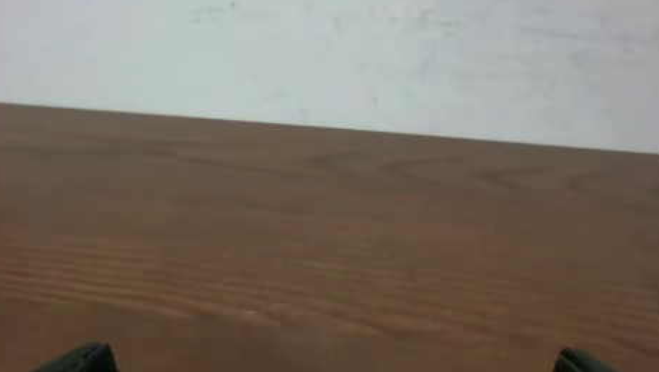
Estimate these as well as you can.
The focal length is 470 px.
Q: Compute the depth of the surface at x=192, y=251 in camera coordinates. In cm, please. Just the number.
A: 38.5
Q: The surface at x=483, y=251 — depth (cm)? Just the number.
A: 40.7
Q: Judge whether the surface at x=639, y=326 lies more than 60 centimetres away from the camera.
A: no
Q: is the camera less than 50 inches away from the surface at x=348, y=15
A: yes
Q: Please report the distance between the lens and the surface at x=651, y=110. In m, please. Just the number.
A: 0.584
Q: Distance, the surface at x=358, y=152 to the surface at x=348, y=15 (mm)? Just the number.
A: 161
